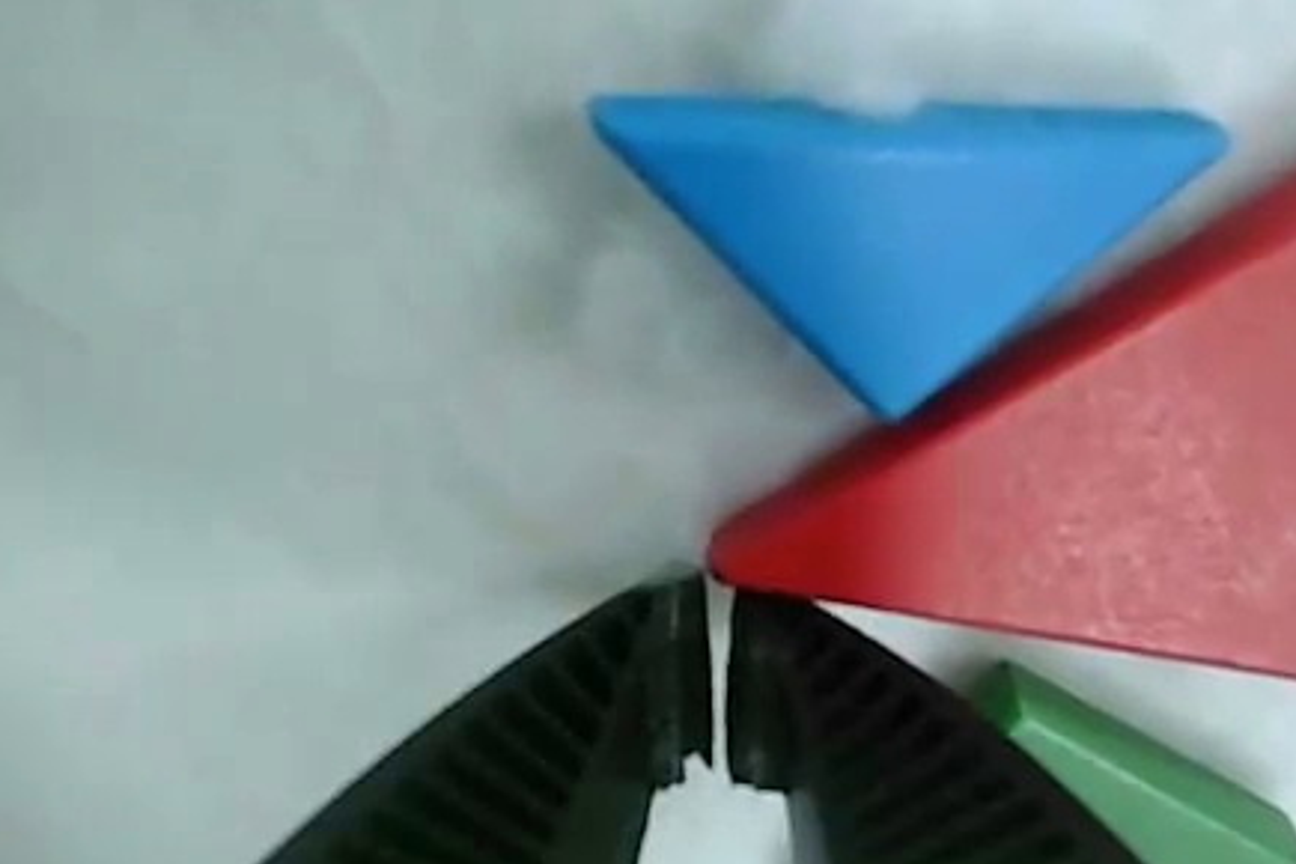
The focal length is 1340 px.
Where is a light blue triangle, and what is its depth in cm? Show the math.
Location: (910, 213)
Edge pixels: (900, 419), (910, 112)
Size in the image = √((910 - 900)² + (419 - 112)²) = 307 px
Physical size ≈ 2.4 cm
Distance from the camera = focal length × physical size / size in the image = 1340 × 2.4 / 307 = 10.5 cm
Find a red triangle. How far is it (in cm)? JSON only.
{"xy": [1234, 469], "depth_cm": 11.2}
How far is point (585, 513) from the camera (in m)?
0.121
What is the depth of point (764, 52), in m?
0.106
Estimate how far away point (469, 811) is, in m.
0.098
